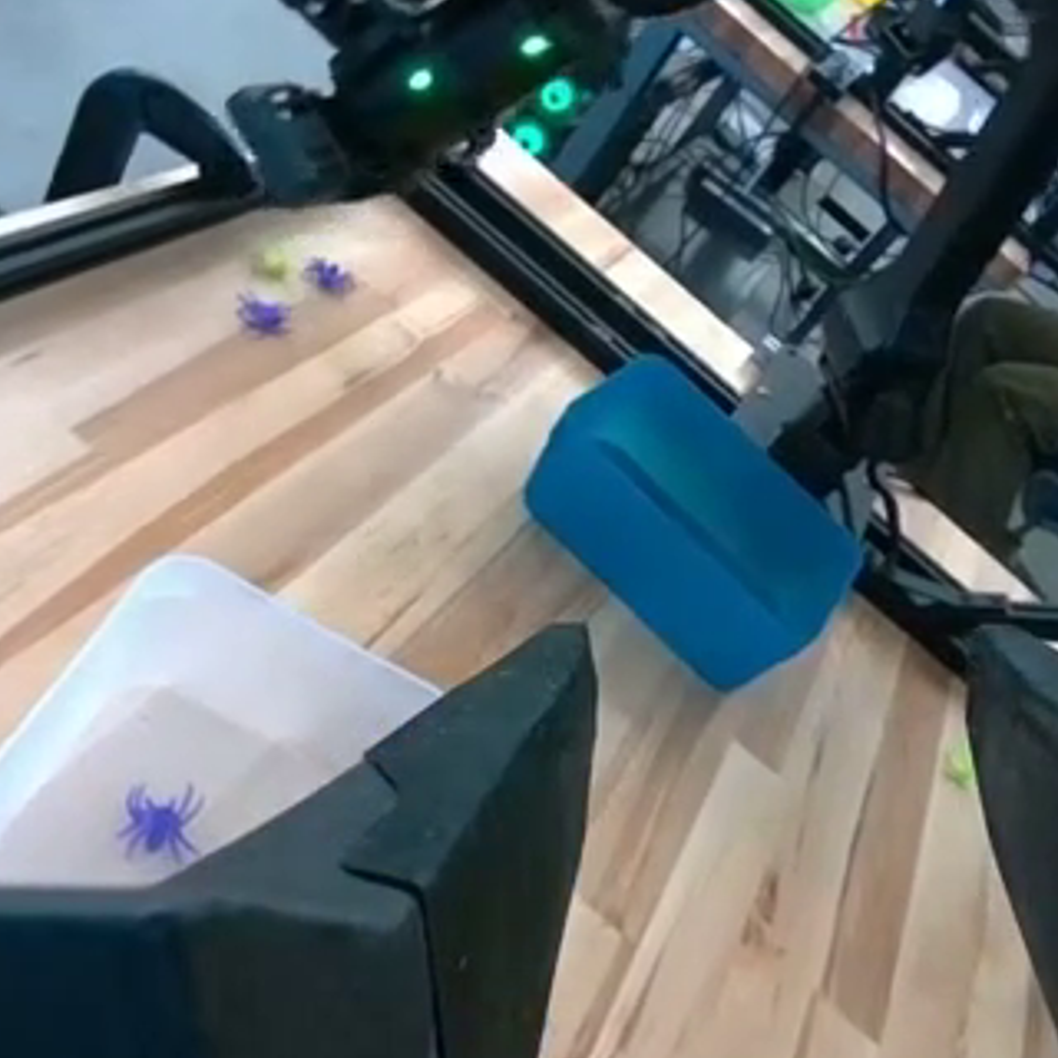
Is the teal bin at <705, 563> more than 30 centimeters in width?
Answer:
no
Kindly provide the distance between the teal bin at <705, 563> and the purple spider at <153, 834>. In centimetres, please. Roughly is fine.
Answer:
29 centimeters
